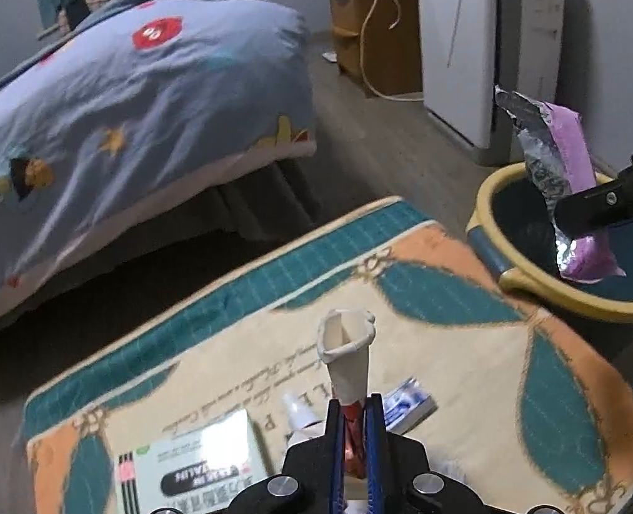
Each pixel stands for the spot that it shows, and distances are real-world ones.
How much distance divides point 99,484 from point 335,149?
3.319 ft

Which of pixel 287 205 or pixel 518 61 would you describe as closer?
pixel 287 205

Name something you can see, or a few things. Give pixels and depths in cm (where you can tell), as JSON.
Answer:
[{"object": "blue cartoon-print duvet", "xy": [64, 153], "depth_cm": 47.1}, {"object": "patterned table cover", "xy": [482, 341], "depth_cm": 29.1}, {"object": "crushed paper cup", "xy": [348, 353]}]

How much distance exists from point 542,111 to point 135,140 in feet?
1.56

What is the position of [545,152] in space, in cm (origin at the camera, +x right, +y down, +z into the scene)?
(11.0, -5.6, 16.1)

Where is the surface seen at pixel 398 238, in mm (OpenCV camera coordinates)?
(85, -21, 399)

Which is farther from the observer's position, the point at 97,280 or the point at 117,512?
the point at 97,280

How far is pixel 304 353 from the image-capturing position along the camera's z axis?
12.50 inches

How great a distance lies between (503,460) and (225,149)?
445 millimetres

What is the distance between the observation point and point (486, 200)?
0.38m

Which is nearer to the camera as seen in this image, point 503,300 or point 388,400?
point 388,400

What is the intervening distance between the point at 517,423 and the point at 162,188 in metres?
0.48

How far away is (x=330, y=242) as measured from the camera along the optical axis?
41.3cm

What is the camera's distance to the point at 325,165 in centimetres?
103.2

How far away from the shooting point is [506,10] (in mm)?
649

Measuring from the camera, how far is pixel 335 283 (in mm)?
370

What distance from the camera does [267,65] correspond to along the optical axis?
1.429 ft

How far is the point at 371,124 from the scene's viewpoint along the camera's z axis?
120.8cm
